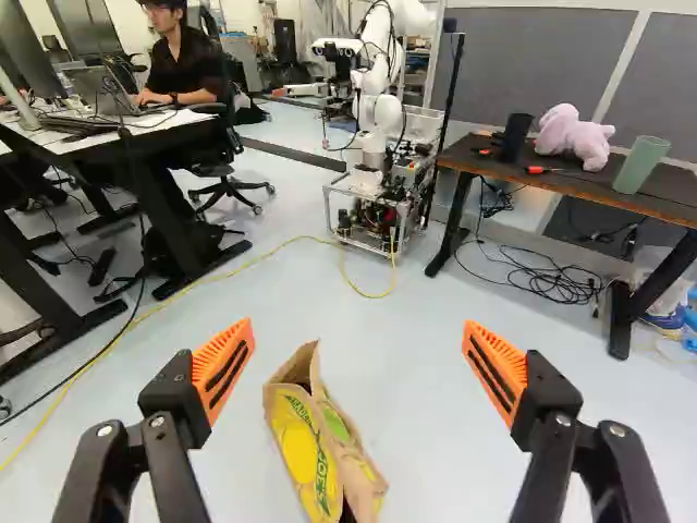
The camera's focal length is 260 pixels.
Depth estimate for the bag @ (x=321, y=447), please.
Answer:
64.2 centimeters.
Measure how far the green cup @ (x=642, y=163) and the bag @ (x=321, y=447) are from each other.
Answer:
124.0 centimeters.
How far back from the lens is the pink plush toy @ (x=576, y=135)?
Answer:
95.8 centimeters.
